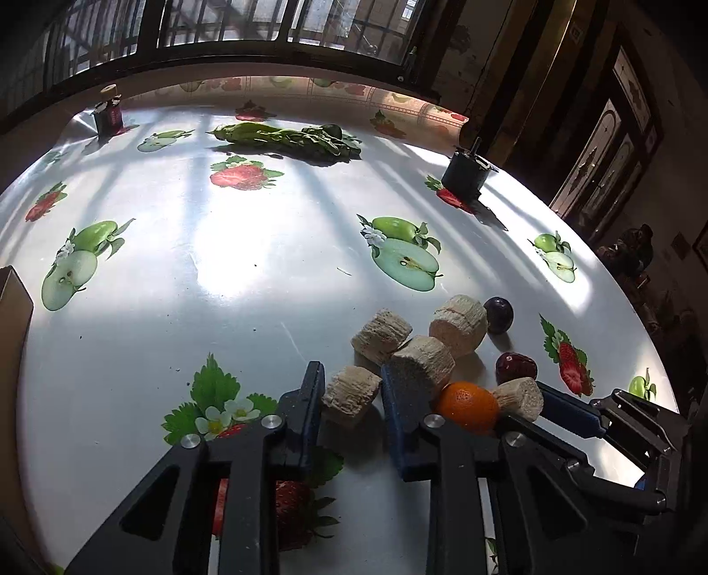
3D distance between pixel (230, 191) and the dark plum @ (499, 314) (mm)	239
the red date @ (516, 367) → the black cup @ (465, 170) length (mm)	277
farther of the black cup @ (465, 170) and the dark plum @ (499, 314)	black cup
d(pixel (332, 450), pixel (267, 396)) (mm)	39
